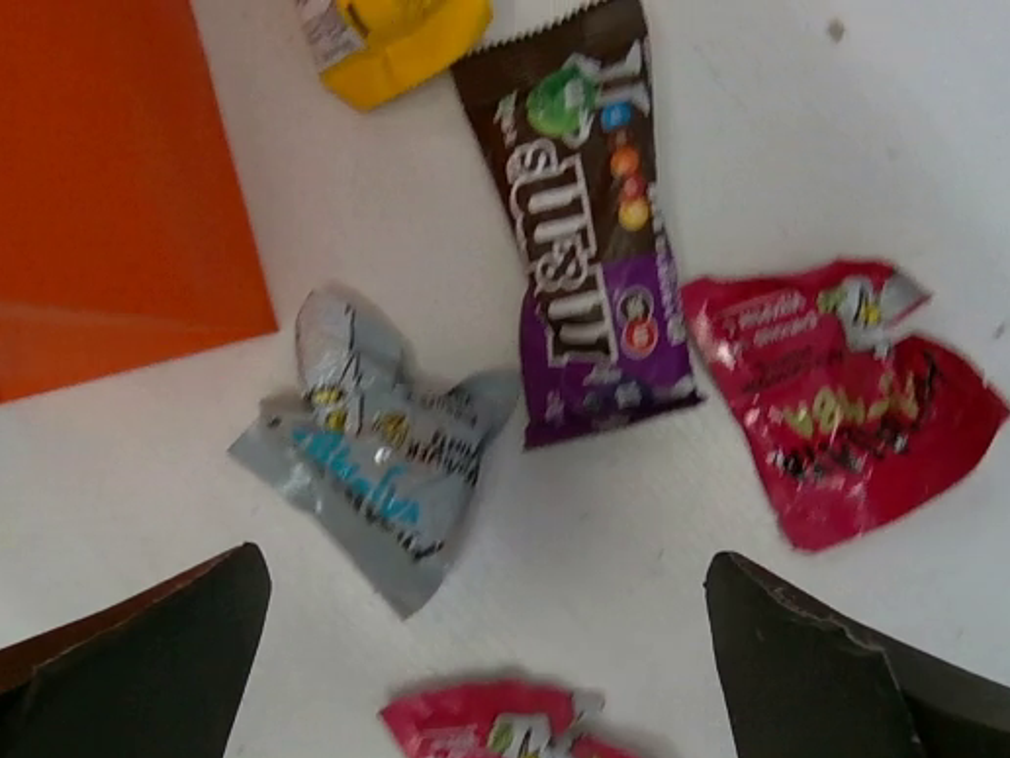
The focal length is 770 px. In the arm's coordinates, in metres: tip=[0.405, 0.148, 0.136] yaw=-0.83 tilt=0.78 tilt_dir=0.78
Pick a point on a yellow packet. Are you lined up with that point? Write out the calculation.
Yellow packet: at (374, 47)
Spot straight below the gripper: (512, 491)
Gap right in the picture ≈ -0.042 m
Gap up in the picture ≈ 0.140 m
Picture right, in the arm's axes = (cos(yaw), sin(yaw)) = (cos(-0.83), sin(-0.83)) = (0.675, -0.738)
Picture up, in the arm's axes = (-sin(yaw), cos(yaw)) = (0.738, 0.675)
Move = gap right × picture right + gap up × picture up = -0.042 × (0.675, -0.738) + 0.140 × (0.738, 0.675) = (0.075, 0.125) m
Goal = tip + move = (0.405, 0.148) + (0.075, 0.125) = (0.480, 0.273) m
Length of the move = √(0.075² + 0.125²) = 0.146 m
Lined up (within 0.02 m)? 0.146 ≥ 0.02, so no
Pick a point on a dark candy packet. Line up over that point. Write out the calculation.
Dark candy packet: at (558, 98)
Spot straight below the gripper: (512, 491)
Gap right in the picture ≈ 0.015 m
Gap up in the picture ≈ 0.125 m
Picture right, in the arm's axes = (cos(yaw), sin(yaw)) = (cos(-0.83), sin(-0.83)) = (0.675, -0.738)
Picture up, in the arm's axes = (-sin(yaw), cos(yaw)) = (0.738, 0.675)
Move = gap right × picture right + gap up × picture up = 0.015 × (0.675, -0.738) + 0.125 × (0.738, 0.675) = (0.102, 0.073) m
Goal = tip + move = (0.405, 0.148) + (0.102, 0.073) = (0.507, 0.221) m
Length of the move = √(0.102² + 0.073²) = 0.125 m
Lined up to begin with (within 0.02 m)? 0.125 ≥ 0.02, so no
